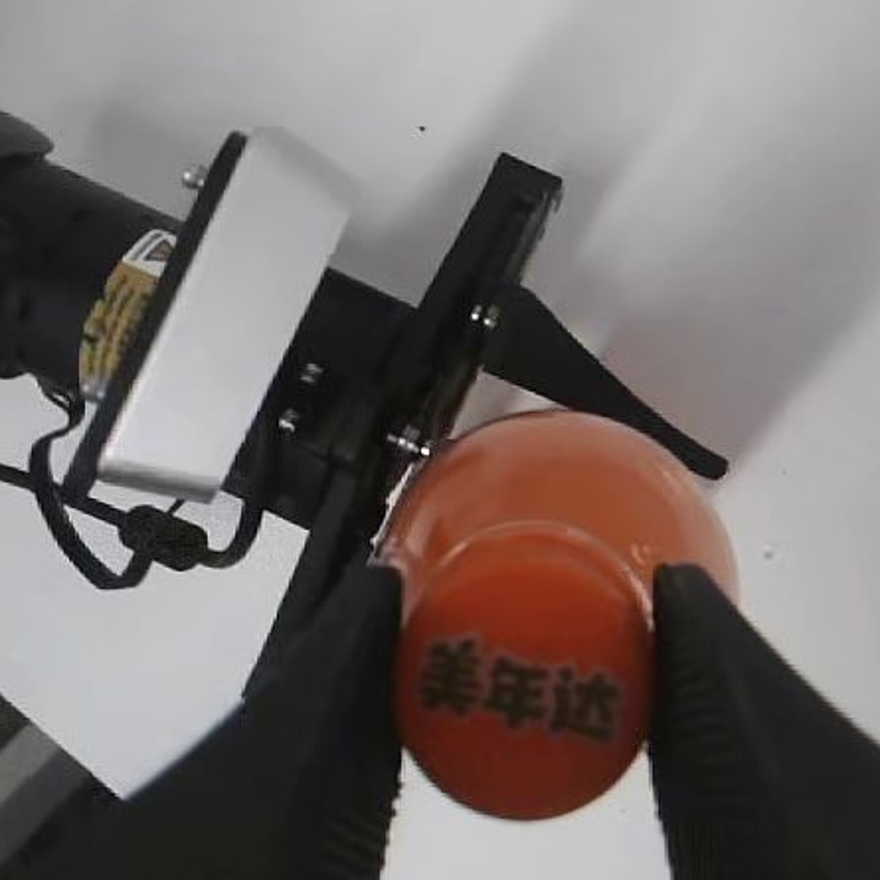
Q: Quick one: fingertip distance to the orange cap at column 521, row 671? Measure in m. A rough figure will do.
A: 0.02
